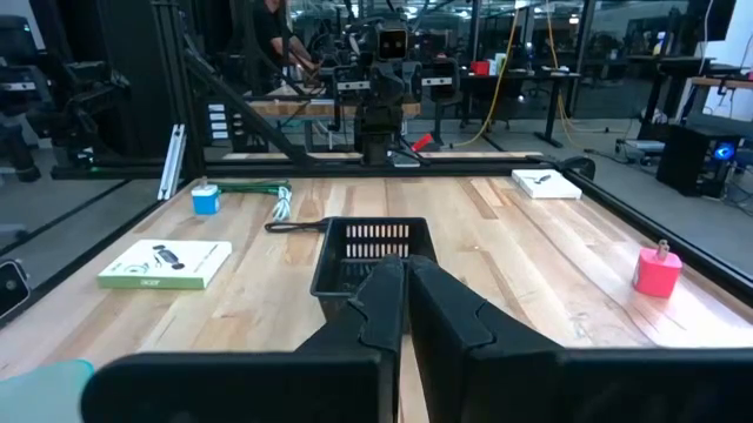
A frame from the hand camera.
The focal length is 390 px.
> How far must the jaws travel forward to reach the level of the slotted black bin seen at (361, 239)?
31.8 cm
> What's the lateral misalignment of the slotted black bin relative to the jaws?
Left 2.7 cm
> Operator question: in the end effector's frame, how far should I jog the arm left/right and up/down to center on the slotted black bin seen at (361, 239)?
Left 2.7 cm and down 13.8 cm
